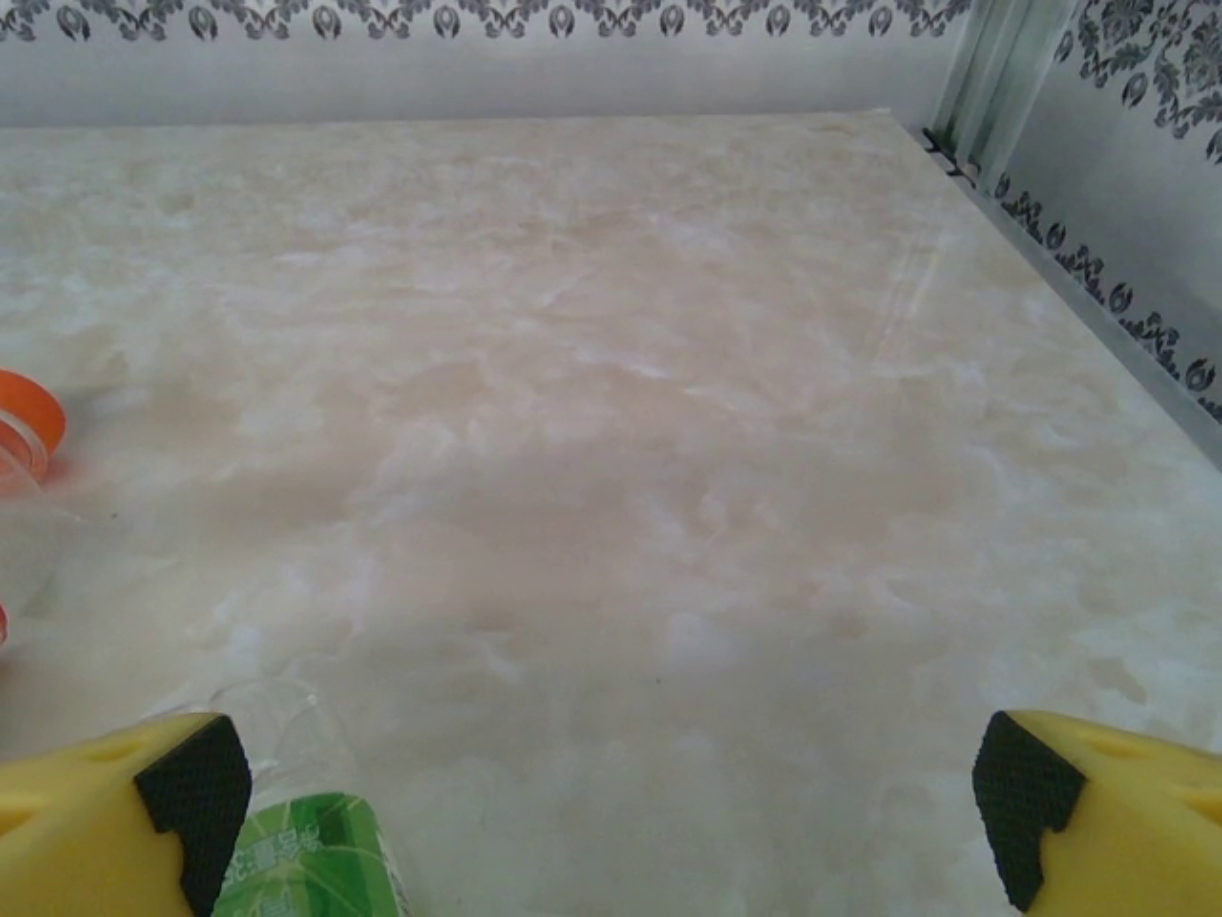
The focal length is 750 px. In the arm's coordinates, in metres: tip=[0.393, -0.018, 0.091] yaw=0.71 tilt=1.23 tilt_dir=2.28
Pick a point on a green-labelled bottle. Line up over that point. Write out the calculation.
Green-labelled bottle: pixel (308, 862)
Going straight down, the gripper lands: below the image
Gap right in the image ≈ -0.043 m
Gap up in the image ≈ -0.007 m (measured in the arm's xy plane; from this camera angle, the point appears above the landing spot)
Image right, in the arm's axes = (cos(yaw), sin(yaw)) = (cos(0.71), sin(0.71)) = (0.758, 0.652)
Image up, in the arm's axes = (-sin(yaw), cos(yaw)) = (-0.652, 0.758)
Move = gap right × image right + gap up × image up = -0.043 × (0.758, 0.652) + (-0.007) × (-0.652, 0.758) = (-0.028, -0.033) m
Goal = tip + move = (0.393, -0.018) + (-0.028, -0.033) = (0.365, -0.051) m
Length of the move = √((-0.028)² + (-0.033)²) = 0.043 m
Already lined up (within 0.02 m)? 0.043 ≥ 0.02, so no
